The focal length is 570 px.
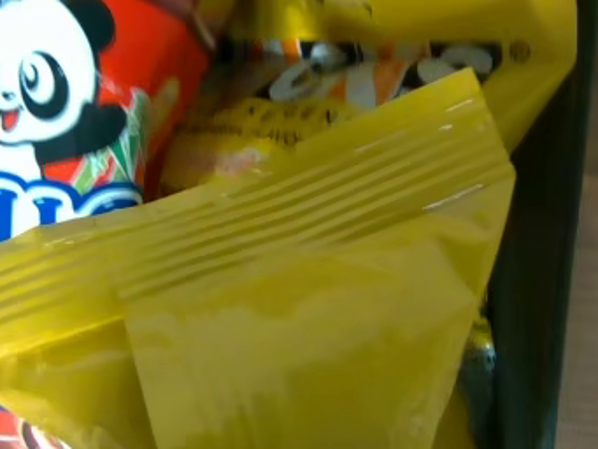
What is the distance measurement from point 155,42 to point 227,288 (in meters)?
0.045

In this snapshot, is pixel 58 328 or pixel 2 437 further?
pixel 2 437

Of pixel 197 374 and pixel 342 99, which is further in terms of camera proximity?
pixel 342 99

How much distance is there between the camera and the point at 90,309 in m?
0.077

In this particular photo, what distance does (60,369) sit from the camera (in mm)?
77

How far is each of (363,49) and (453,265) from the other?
51 mm

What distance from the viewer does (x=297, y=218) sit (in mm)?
78

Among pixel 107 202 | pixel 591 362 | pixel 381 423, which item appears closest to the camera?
pixel 381 423

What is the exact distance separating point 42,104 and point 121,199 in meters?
0.019

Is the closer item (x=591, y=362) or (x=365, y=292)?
(x=365, y=292)

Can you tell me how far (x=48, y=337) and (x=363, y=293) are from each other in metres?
0.043

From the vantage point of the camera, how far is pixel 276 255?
0.252 feet

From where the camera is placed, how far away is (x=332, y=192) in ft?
0.261

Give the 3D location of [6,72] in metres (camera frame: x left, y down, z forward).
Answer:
(0.046, -0.024, 0.089)

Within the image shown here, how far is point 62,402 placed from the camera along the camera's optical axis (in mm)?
76

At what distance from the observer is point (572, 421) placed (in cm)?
17.6

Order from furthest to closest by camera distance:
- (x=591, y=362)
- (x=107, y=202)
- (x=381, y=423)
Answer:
(x=591, y=362), (x=107, y=202), (x=381, y=423)

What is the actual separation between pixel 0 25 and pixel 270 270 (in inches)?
2.24

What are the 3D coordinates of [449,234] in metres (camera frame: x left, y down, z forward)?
(-0.021, 0.001, 0.079)

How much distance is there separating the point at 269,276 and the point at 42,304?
32 mm

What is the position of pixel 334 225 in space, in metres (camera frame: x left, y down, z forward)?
(-0.005, 0.000, 0.078)

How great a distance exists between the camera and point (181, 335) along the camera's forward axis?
0.239 feet

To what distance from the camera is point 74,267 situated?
78 millimetres
